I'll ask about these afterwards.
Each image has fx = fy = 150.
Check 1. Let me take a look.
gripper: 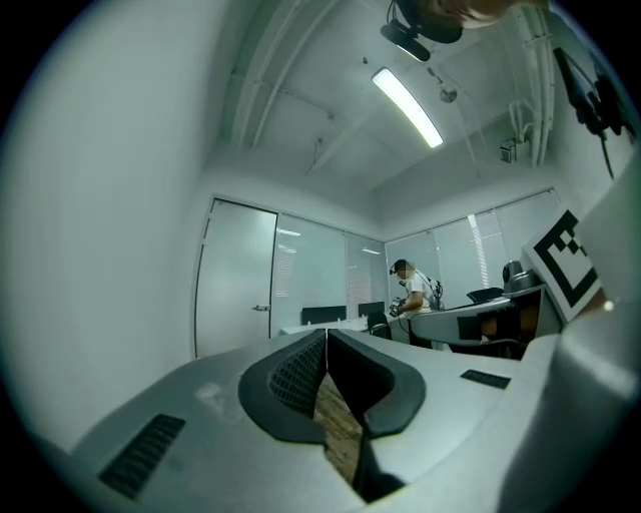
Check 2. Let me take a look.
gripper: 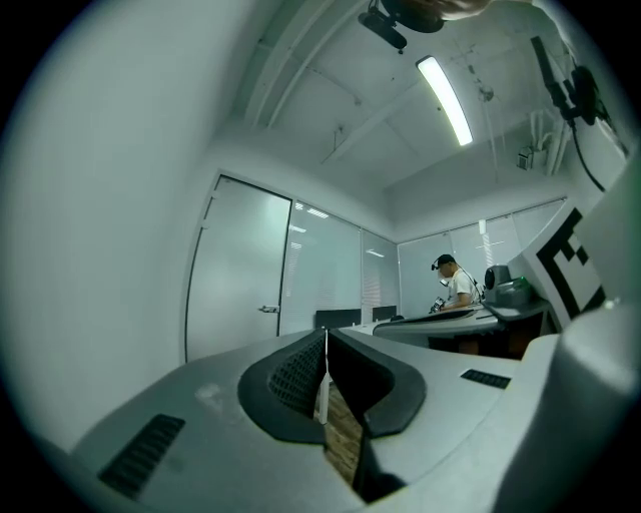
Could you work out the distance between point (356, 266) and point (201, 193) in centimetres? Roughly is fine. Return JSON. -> {"result_cm": 220}
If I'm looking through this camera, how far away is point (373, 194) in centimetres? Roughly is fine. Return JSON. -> {"result_cm": 305}
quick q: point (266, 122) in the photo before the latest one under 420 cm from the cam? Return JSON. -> {"result": true}
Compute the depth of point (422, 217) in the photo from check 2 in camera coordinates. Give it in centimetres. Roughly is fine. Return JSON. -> {"result_cm": 277}
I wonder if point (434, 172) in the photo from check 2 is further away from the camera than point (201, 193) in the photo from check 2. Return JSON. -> {"result": true}
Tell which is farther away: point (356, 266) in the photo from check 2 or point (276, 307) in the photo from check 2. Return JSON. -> {"result": "point (356, 266) in the photo from check 2"}
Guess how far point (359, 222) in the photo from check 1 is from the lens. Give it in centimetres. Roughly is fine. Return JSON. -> {"result_cm": 309}
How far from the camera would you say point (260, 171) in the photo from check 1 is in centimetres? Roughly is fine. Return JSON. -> {"result_cm": 209}
